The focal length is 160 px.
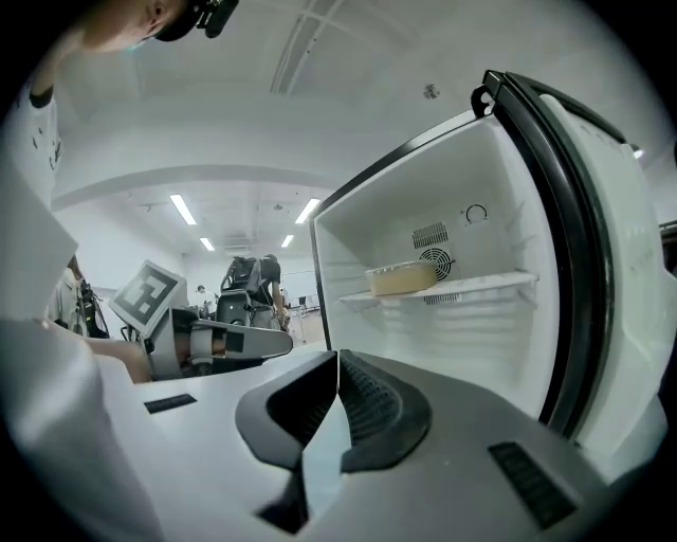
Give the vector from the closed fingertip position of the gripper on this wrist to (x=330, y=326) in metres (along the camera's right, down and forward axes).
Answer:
(-0.014, 0.063, 0.233)

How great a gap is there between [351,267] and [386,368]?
1.107 feet

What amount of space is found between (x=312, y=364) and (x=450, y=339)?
0.39m

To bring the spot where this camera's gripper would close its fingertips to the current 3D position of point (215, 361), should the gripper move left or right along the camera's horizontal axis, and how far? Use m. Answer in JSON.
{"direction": "left", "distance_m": 0.097}

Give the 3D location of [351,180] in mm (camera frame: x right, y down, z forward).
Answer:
(21, -167, 263)

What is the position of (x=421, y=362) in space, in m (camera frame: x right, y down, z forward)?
(0.210, 0.230, 0.357)

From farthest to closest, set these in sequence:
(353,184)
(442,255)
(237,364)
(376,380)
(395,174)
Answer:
(442,255) > (353,184) > (395,174) > (237,364) > (376,380)

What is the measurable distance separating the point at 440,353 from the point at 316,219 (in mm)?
446

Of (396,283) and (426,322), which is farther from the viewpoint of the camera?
(426,322)

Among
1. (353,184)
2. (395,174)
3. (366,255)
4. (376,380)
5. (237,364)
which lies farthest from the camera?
(366,255)

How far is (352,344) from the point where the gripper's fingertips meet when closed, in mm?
293

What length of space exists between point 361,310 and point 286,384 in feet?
1.17

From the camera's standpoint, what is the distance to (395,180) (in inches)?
9.00

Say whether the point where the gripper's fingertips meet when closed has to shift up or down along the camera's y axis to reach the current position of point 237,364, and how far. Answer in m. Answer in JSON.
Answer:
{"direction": "down", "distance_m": 0.027}

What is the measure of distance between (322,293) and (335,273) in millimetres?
58

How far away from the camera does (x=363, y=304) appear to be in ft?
1.36

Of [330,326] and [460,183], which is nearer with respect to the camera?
[460,183]

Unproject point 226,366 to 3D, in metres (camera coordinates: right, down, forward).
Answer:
(-0.098, 0.081, 0.110)

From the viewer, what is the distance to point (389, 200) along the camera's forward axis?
0.945 feet

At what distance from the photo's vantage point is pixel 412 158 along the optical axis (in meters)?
0.18

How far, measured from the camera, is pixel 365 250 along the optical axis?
0.46 metres

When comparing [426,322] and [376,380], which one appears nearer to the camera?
[376,380]

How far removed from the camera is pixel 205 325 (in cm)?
10.6

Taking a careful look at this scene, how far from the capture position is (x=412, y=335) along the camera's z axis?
40.1 centimetres

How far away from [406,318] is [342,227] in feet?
0.97

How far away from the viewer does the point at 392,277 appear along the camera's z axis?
254 millimetres

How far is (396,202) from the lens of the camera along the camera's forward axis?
0.30 m
